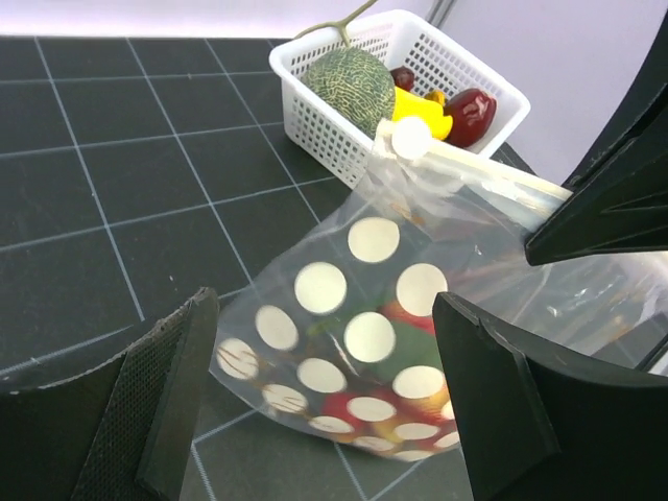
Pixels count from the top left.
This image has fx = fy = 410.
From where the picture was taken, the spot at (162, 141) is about 18.3 in away.
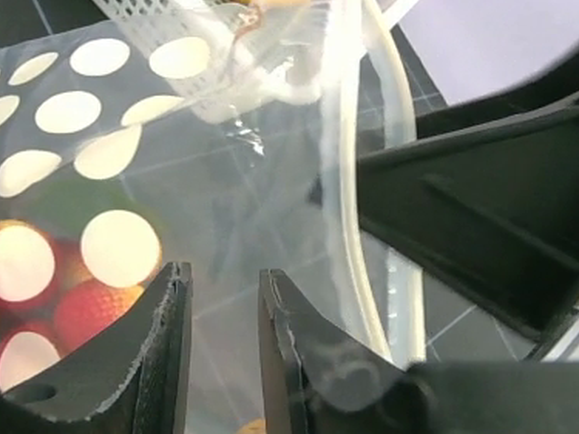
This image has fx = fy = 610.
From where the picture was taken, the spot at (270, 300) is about 4.7 in away.
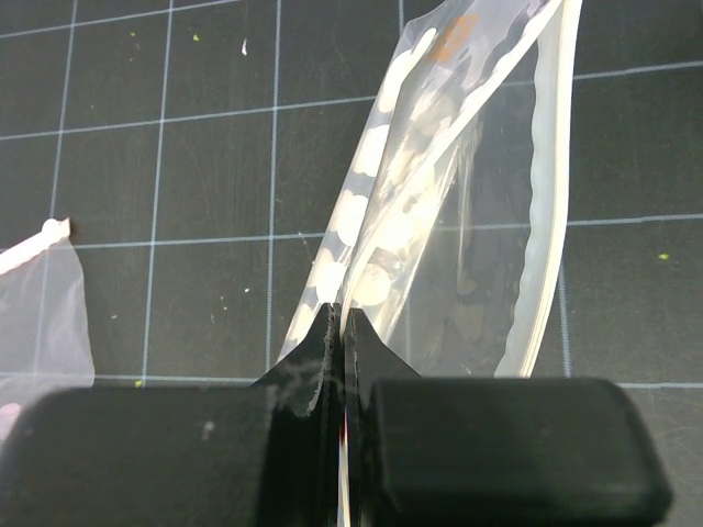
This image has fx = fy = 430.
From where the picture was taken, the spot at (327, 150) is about 13.2 in away.
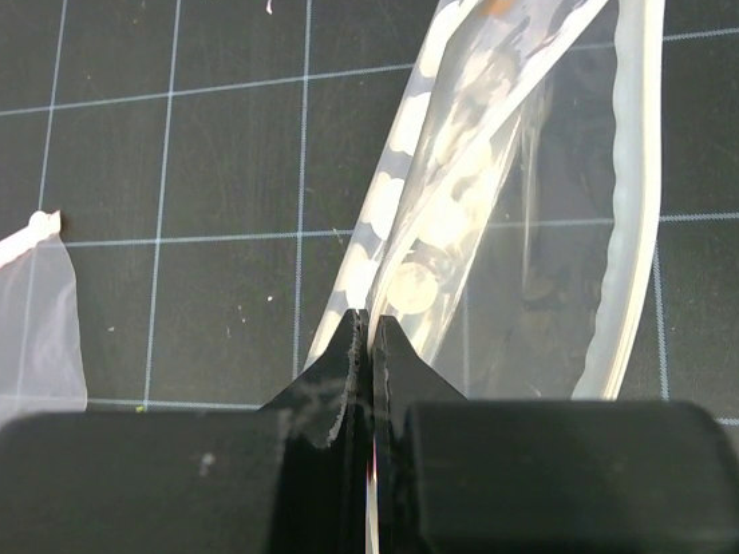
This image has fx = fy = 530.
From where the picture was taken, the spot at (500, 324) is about 11.8 in away.
